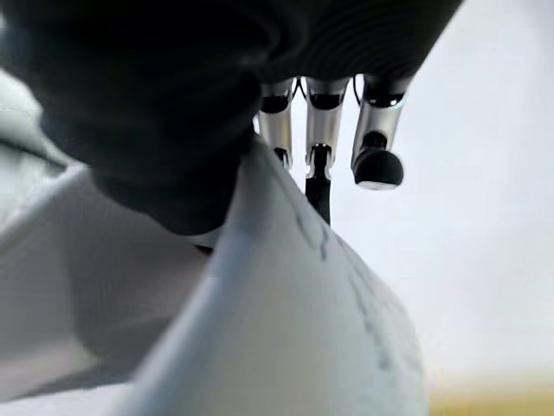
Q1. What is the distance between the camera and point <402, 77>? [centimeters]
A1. ~7.0 centimeters

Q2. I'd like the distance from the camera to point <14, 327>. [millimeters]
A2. ~91 millimeters

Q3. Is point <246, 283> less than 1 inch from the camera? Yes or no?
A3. no

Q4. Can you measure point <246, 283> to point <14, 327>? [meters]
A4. ~0.091 meters

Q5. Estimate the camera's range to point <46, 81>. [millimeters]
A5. ~36 millimeters

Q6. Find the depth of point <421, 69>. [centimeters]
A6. ~26.5 centimeters

